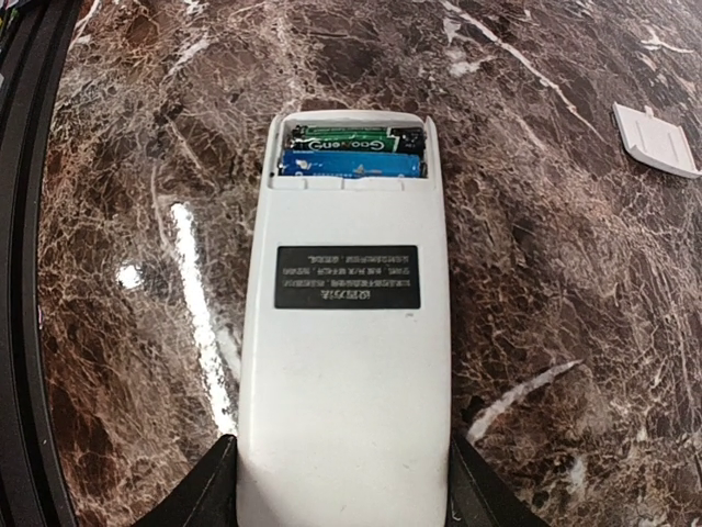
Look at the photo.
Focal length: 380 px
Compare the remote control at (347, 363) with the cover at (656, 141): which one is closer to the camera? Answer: The remote control, I think.
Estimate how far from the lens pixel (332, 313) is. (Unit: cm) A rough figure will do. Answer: 9 cm.
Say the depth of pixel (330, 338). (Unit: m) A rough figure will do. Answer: Its depth is about 0.09 m.
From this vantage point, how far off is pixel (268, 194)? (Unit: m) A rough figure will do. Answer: Its depth is about 0.10 m.
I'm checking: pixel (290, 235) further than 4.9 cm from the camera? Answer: Yes.
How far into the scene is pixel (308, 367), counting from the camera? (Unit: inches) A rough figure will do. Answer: 3 in.
